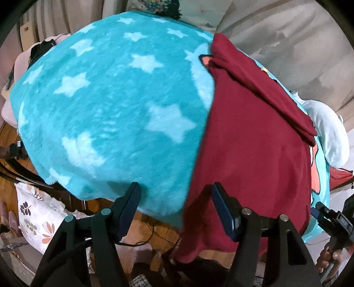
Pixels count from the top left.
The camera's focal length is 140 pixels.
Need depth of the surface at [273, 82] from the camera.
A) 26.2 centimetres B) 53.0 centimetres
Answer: A
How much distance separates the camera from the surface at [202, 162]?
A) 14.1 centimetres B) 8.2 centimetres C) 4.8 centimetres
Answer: A
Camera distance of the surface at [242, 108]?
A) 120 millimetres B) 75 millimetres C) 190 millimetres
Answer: C
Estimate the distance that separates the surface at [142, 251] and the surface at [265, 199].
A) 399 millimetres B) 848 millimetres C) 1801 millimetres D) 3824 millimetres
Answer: B
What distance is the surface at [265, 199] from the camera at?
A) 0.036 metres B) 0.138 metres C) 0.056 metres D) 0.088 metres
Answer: B
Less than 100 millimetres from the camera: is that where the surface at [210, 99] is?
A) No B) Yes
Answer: A
